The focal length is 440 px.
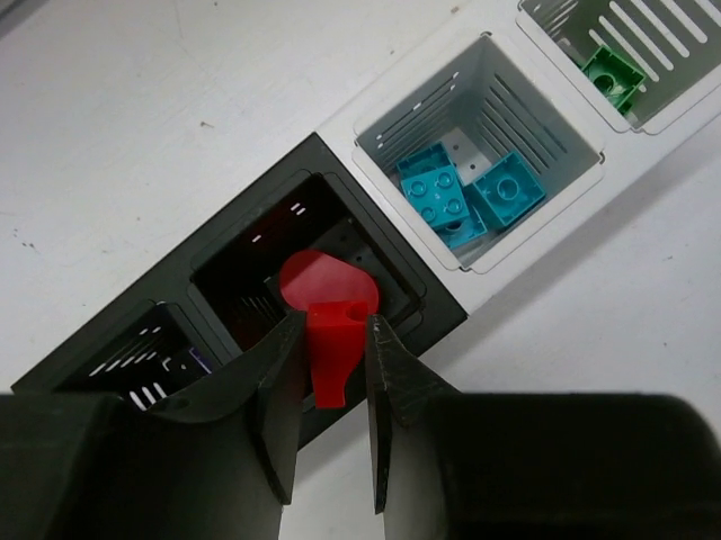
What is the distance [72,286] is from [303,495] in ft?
0.79

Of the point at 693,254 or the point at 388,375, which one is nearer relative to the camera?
the point at 388,375

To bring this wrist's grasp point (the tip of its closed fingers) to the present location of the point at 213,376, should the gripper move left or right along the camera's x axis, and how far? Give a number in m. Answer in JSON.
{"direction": "left", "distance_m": 0.023}

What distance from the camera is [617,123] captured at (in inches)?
7.19

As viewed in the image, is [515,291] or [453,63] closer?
[453,63]

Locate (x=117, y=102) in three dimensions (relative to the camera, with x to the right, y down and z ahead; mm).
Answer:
(-186, -136, 348)

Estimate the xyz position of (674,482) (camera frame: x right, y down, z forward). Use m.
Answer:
(0.022, 0.014, 0.030)

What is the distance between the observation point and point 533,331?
308 millimetres

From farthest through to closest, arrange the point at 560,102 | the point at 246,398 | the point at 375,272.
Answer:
1. the point at 375,272
2. the point at 560,102
3. the point at 246,398

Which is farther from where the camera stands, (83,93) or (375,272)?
(83,93)

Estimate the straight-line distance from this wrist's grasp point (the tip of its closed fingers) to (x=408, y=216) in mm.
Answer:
66

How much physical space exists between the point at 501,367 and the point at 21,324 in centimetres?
37.1

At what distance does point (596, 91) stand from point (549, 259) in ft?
0.48

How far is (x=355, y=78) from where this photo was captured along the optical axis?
12.95 inches

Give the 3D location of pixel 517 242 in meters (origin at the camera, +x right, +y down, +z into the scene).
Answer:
(0.069, -0.013, 0.185)

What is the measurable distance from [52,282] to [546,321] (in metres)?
0.38

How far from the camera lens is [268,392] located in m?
0.08

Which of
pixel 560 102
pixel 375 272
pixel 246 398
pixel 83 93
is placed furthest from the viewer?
pixel 83 93

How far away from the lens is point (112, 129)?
13.68 inches

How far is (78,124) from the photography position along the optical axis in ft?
1.15

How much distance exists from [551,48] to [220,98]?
244 millimetres

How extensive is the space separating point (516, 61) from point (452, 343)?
0.618 ft

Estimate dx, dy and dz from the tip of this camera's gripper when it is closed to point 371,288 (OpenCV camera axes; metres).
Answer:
(0.017, -0.008, 0.116)

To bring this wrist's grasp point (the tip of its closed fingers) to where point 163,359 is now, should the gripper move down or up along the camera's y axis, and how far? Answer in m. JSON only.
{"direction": "down", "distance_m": 0.043}

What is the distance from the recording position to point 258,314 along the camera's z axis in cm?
25.1

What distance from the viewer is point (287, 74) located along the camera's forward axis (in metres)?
0.33

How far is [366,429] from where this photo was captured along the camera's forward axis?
0.32 meters
